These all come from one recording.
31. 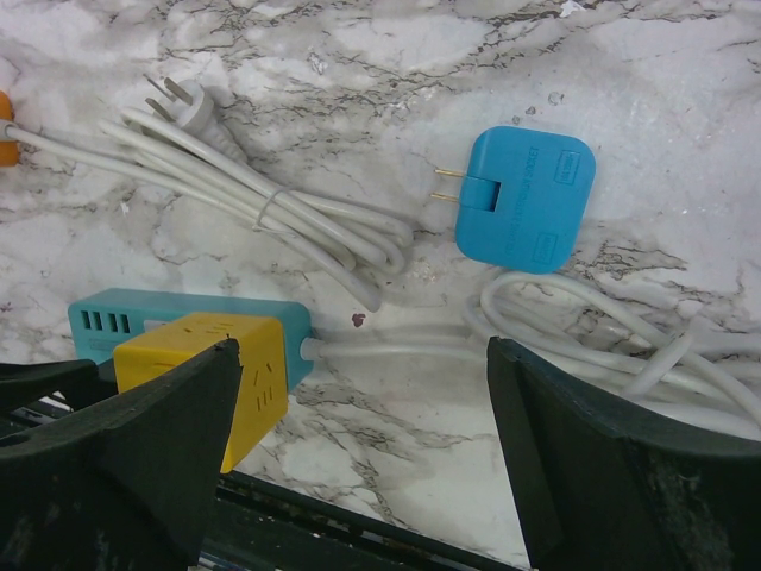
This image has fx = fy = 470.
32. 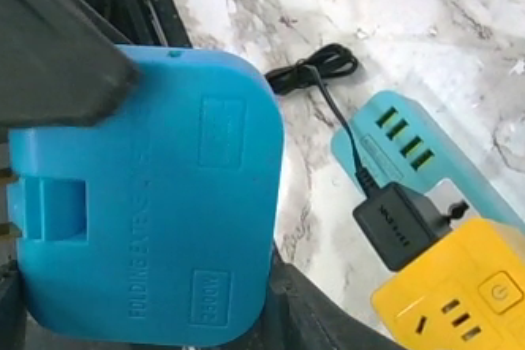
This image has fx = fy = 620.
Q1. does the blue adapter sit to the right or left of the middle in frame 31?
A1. Right

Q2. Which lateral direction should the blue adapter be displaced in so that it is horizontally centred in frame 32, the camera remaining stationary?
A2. Right

